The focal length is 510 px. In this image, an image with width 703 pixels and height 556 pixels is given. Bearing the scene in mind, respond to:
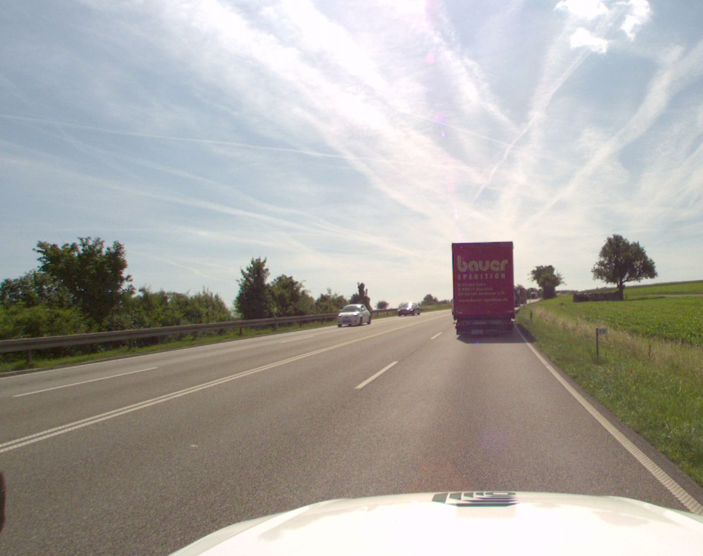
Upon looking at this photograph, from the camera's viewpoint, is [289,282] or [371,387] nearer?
[371,387]

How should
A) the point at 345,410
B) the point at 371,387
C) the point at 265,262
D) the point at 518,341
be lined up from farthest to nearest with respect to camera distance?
the point at 265,262 → the point at 518,341 → the point at 371,387 → the point at 345,410

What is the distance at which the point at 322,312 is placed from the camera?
45.2 m

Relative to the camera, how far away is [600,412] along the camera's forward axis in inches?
248

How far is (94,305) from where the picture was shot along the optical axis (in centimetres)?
2381

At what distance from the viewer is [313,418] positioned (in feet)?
23.0

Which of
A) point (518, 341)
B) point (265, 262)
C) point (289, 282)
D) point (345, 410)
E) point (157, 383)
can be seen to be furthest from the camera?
point (289, 282)

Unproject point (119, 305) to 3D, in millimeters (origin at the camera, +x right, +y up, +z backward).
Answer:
(-9449, -1218, -24563)

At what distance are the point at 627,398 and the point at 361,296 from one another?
52113 millimetres

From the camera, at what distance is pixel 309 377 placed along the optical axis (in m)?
11.1

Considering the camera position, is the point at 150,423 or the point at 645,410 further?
the point at 150,423

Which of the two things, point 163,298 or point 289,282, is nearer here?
point 163,298

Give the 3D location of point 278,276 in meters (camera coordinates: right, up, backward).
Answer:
(-5.29, 0.06, -42.59)

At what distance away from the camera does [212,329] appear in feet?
82.7

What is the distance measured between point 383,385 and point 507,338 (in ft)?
36.2

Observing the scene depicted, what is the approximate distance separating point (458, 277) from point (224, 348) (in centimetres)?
951

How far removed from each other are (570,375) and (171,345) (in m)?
17.5

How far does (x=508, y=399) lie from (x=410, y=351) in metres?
8.42

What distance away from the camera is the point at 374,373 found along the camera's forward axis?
36.3 ft

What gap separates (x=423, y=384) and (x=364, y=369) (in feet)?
9.23

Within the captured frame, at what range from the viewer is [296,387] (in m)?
9.82

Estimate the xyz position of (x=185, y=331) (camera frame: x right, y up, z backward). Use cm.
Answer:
(-657, -224, -2337)

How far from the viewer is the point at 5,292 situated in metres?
20.9
